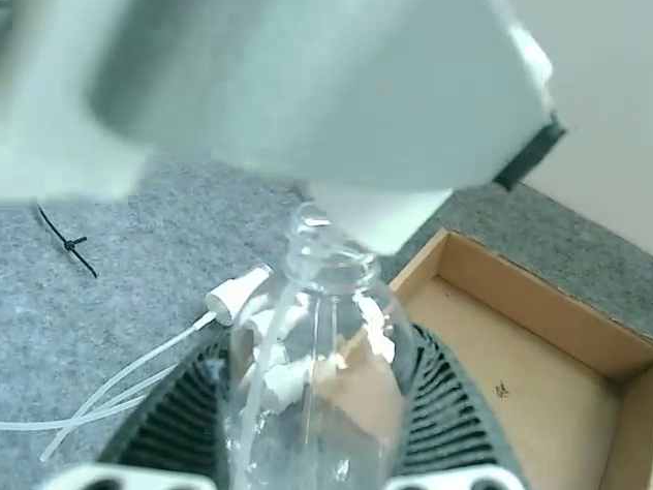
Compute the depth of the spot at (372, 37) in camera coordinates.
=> approx. 4.9 centimetres
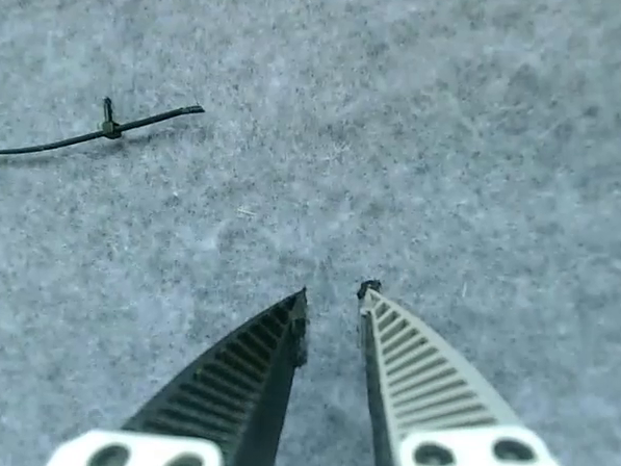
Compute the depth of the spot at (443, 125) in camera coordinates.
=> approx. 12.8 centimetres
